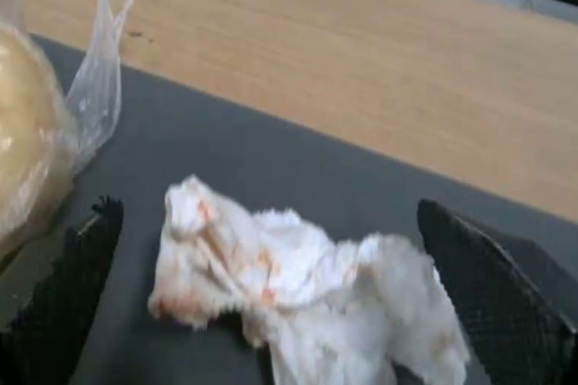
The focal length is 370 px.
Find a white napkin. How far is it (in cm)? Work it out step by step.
Position in the image: (342, 310)
Edges: (155, 285), (465, 375)
Size in pixels = sqrt((465 - 155)^2 + (375 - 285)^2) = 323 px
Real size ≈ 9.6 cm
Distance = focal length * real size / size in pixels = 370 * 9.6 / 323 = 11.0 cm
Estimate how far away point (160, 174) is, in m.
0.153
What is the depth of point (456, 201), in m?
0.171
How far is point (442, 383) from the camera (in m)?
0.111
